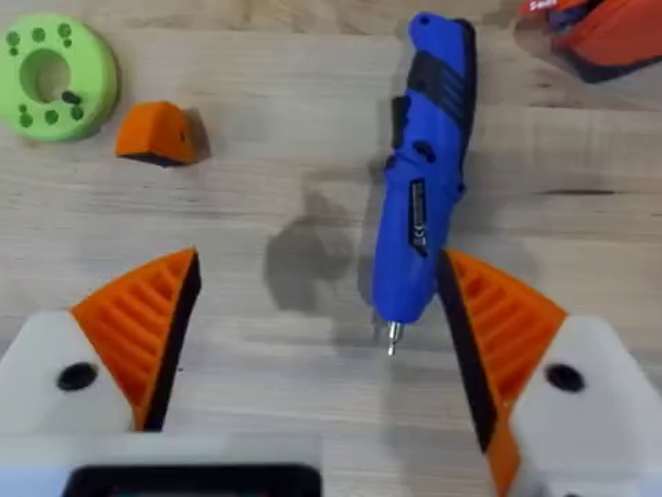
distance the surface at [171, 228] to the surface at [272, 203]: 3.1 inches
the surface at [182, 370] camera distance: 15.1 inches
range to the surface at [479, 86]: 14.1 inches
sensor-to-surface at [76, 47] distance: 13.5 inches
